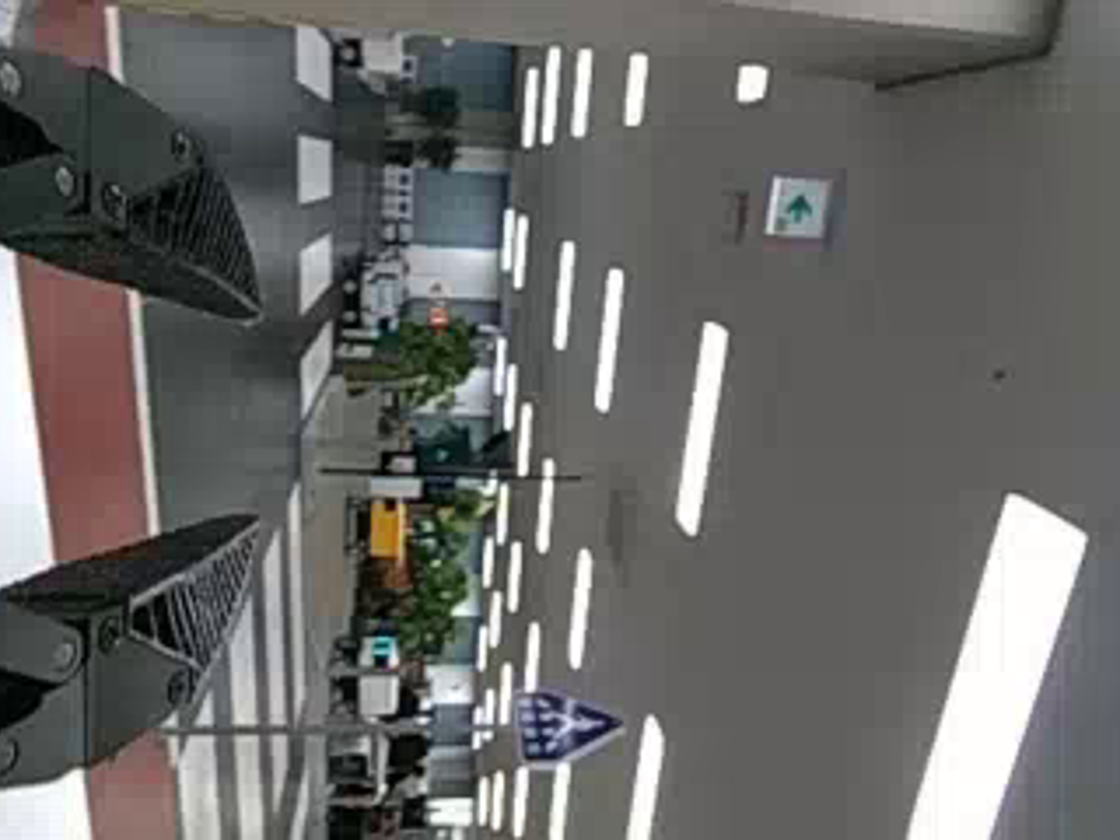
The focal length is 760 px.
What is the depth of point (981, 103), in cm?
225.3
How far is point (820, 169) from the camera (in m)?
3.188
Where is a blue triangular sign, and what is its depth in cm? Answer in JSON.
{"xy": [565, 726], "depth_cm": 337.5}
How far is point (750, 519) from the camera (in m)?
3.782
